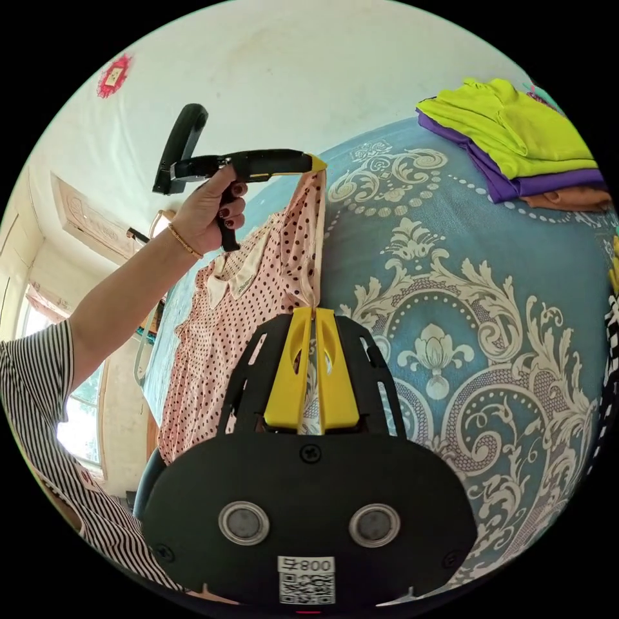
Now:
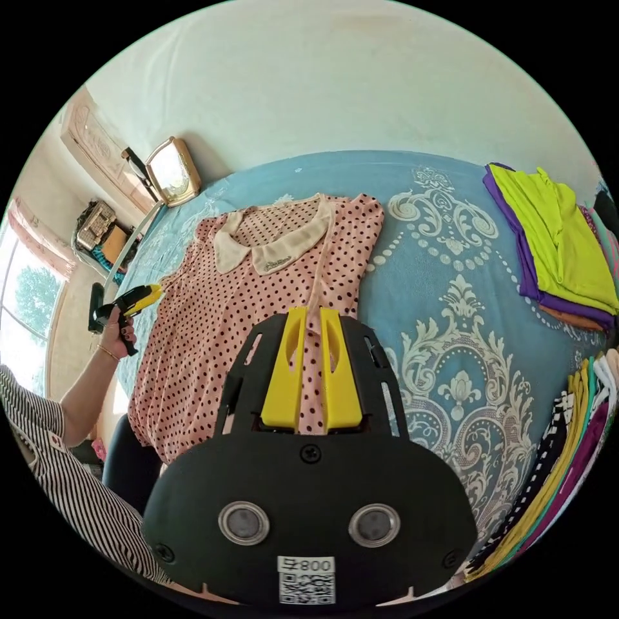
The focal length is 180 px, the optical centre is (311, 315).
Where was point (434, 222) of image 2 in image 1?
[371, 185]
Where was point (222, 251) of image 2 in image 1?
[212, 291]
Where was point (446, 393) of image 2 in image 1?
[411, 361]
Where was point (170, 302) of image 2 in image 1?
[183, 344]
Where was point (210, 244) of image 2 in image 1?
[206, 289]
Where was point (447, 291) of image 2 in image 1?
[390, 241]
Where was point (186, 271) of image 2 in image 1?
[192, 316]
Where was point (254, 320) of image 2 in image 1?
[229, 337]
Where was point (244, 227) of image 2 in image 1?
[227, 267]
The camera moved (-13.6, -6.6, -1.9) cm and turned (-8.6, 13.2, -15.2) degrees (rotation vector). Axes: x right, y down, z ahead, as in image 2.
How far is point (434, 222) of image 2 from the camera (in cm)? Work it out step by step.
In image 1: (371, 185)
Lens distortion: too large to triangulate
Depth ≈ 28.8 cm
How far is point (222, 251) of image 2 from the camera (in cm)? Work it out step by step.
In image 1: (212, 291)
Lens distortion: too large to triangulate
Depth ≈ 42.6 cm
